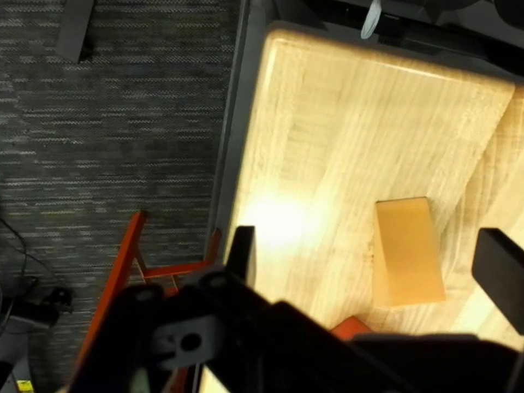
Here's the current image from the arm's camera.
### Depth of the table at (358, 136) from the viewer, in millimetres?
264 mm

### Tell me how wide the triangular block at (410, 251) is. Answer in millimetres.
47 mm

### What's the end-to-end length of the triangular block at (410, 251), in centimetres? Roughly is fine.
7 cm

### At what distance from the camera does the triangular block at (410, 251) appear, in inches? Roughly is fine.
11 in

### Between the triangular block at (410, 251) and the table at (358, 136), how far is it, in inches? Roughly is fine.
3 in

